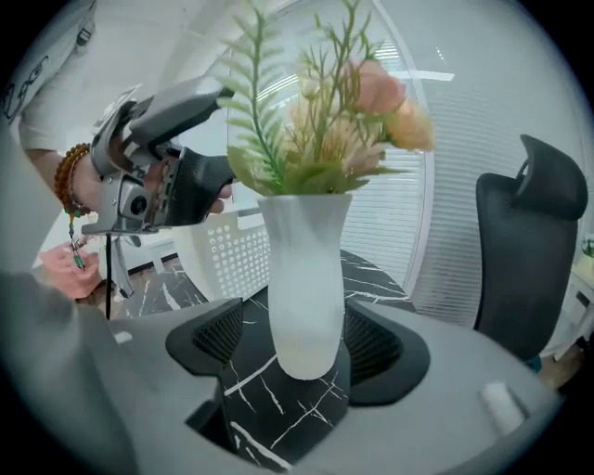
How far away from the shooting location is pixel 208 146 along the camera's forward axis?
99.1cm

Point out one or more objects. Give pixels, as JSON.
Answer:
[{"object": "white vase", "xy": [302, 277]}, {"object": "black chair", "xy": [529, 250]}]

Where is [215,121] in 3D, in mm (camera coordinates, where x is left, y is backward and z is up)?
(657, -865, 925)

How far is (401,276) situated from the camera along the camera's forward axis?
0.52 metres

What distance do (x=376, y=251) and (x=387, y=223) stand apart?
0.13 m

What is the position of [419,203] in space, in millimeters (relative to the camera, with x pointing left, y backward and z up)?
(-459, -415, 117)

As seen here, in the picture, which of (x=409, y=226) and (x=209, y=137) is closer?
(x=409, y=226)

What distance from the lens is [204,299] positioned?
0.32 meters

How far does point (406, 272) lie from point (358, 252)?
22.7cm

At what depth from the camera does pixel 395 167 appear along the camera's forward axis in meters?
0.43

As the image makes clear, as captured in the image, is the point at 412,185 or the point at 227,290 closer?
the point at 227,290

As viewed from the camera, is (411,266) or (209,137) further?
(209,137)

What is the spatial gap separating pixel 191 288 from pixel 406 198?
80.8 cm

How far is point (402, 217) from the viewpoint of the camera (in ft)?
1.54

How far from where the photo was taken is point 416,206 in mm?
427

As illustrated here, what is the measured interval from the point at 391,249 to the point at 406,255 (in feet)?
0.23

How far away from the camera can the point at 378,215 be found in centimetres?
52.2

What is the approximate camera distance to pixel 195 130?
107.9 cm
